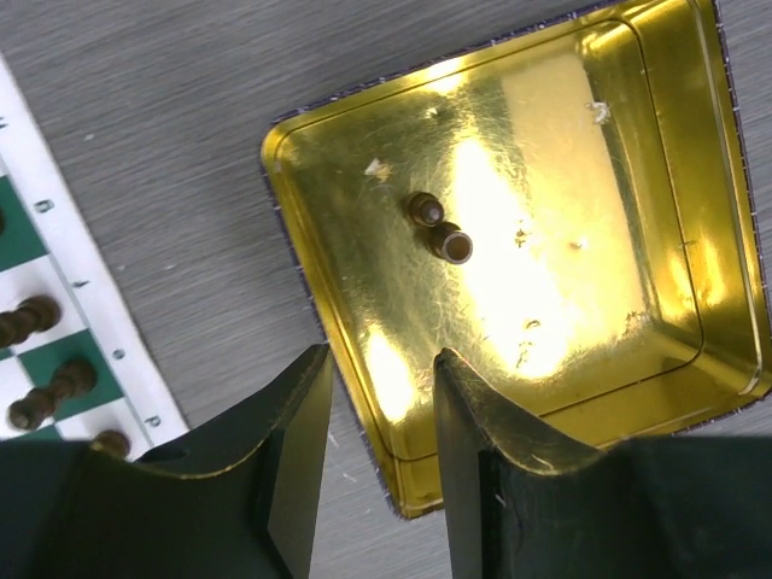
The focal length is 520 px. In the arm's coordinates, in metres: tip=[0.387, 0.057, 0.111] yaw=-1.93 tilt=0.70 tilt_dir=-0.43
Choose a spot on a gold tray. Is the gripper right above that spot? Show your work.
Gold tray: pixel (717, 241)
Going straight down, the gripper lands at: (368, 298)
Offset right in the picture ≈ 0.146 m
Offset up in the picture ≈ 0.028 m
Picture right, in the arm's axes = (cos(yaw), sin(yaw)) = (cos(-1.93), sin(-1.93)) = (-0.352, -0.936)
Picture up, in the arm's axes = (-sin(yaw), cos(yaw)) = (0.936, -0.352)
Move = offset right × picture right + offset up × picture up = 0.146 × (-0.352, -0.936) + 0.028 × (0.936, -0.352) = (-0.025, -0.147) m
Goal = tip + move = (0.387, 0.057) + (-0.025, -0.147) = (0.362, -0.090) m
Distance to move = √((-0.025)² + (-0.147)²) = 0.149 m
Lined up (within 0.02 m)? 0.149 ≥ 0.02, so no
